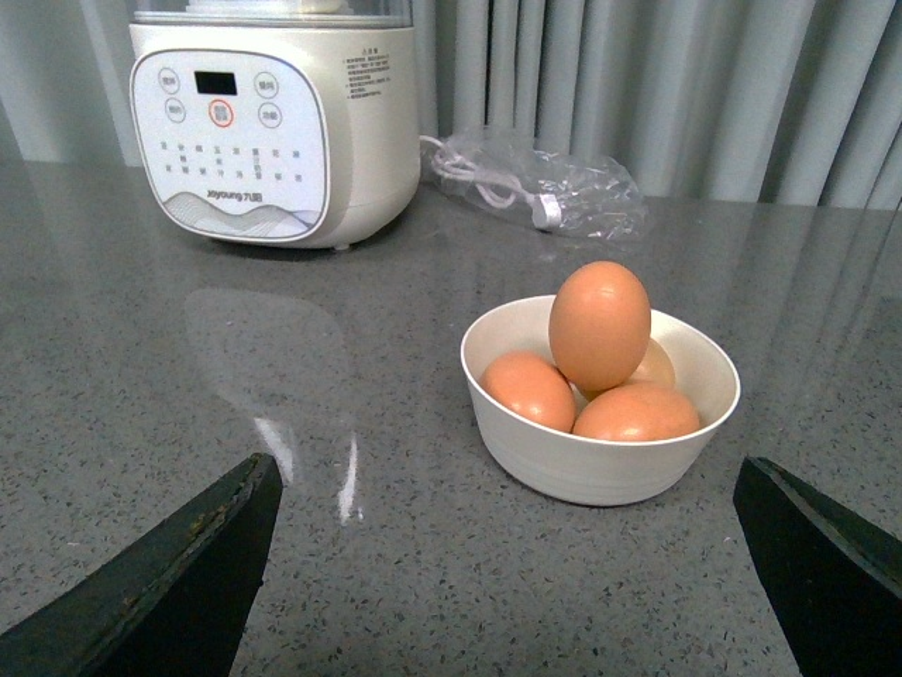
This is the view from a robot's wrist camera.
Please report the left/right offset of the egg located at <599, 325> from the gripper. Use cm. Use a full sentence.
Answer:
For the fingers to line up with the egg located at <599, 325>, the hand should shift 5.1 centimetres right.
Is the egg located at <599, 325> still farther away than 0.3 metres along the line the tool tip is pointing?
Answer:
No
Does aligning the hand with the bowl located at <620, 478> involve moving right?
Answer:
Yes
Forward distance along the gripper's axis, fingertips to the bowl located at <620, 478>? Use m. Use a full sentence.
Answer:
For the fingertips to be even with the bowl located at <620, 478>, the arm must advance 0.082 metres.
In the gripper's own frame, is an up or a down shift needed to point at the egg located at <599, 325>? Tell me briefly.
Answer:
The gripper should go down.
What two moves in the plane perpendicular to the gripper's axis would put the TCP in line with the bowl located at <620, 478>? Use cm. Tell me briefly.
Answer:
Move the gripper 5.5 centimetres right and 7.9 centimetres down.
